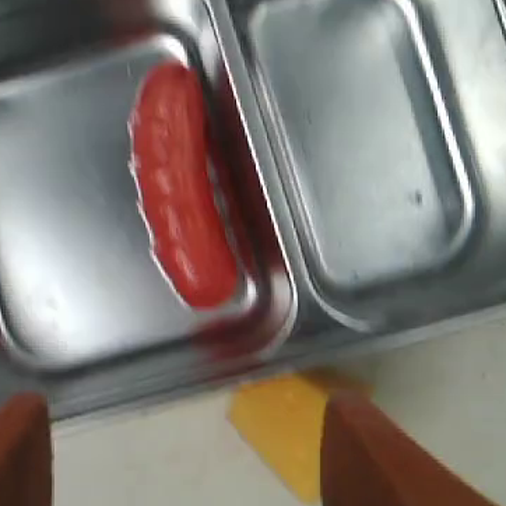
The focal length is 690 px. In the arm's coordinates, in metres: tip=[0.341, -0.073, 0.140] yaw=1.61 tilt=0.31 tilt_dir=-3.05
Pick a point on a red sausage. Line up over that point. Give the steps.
Red sausage: at (190, 249)
Spot straight below the gripper: (187, 323)
Gap right in the image ≈ 0.001 m
Gap up in the image ≈ 0.030 m
Image right, in the arm's axes = (cos(yaw), sin(yaw)) = (cos(1.61), sin(1.61)) = (-0.039, 0.999)
Image up, in the arm's axes = (-sin(yaw), cos(yaw)) = (-0.999, -0.039)
Move = gap right · image right + gap up · image up = 0.001 · (-0.039, 0.999) + 0.030 · (-0.999, -0.039) = (-0.030, 0.000) m
Target = tip + move = (0.341, -0.073) + (-0.030, 0.000) = (0.311, -0.073) m
Distance to move = √((-0.030)² + 0.000²) = 0.030 m
Lined up before moving (within 0.02 m)? 0.030 ≥ 0.02, so no
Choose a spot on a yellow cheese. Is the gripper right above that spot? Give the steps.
Yellow cheese: at (274, 413)
Spot straight below the gripper: (187, 323)
Gap right in the image ≈ 0.032 m
Gap up in the image ≈ -0.030 m
Image right, in the arm's axes = (cos(yaw), sin(yaw)) = (cos(1.61), sin(1.61)) = (-0.039, 0.999)
Image up, in the arm's axes = (-sin(yaw), cos(yaw)) = (-0.999, -0.039)
Move = gap right · image right + gap up · image up = 0.032 · (-0.039, 0.999) + (-0.030) · (-0.999, -0.039) = (0.029, 0.033) m
Target = tip + move = (0.341, -0.073) + (0.029, 0.033) = (0.370, -0.040) m
Distance to move = √(0.029² + 0.033²) = 0.044 m
Lined up (within 0.02 m)? 0.044 ≥ 0.02, so no
